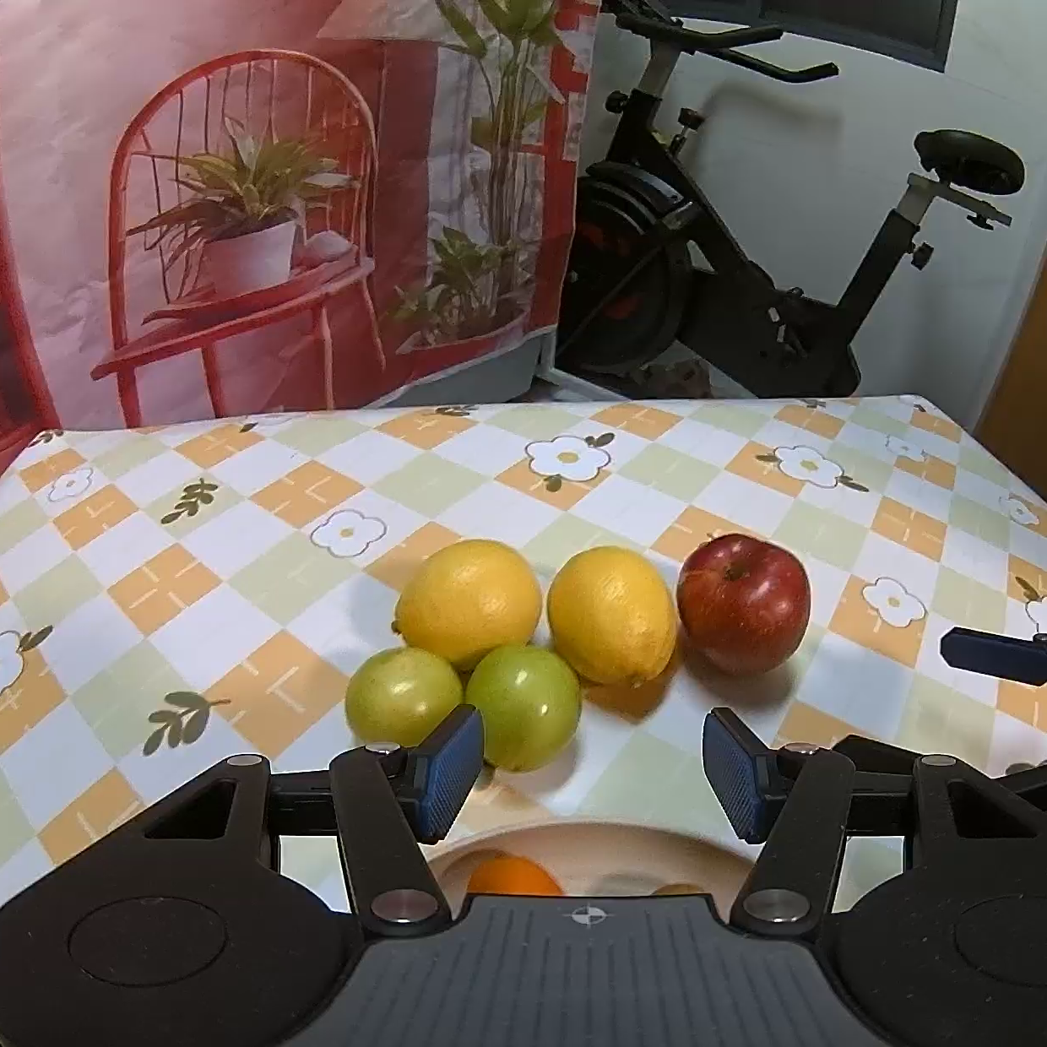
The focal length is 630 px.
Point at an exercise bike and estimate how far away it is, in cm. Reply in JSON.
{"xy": [633, 295], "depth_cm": 128.5}
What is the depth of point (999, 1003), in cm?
3.9
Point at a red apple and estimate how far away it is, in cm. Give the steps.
Pixel: (740, 588)
Opposite edges: (677, 584), (807, 627)
Size in pixels = sqrt((807 - 677)^2 + (627 - 584)^2) = 137 px
Physical size: about 6.1 cm
Distance = focal length * physical size / size in pixels = 630 * 6.1 / 137 = 28.1 cm
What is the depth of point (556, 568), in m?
0.338
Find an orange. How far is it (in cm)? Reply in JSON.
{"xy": [507, 874], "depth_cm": 18.1}
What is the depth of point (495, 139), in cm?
88.8
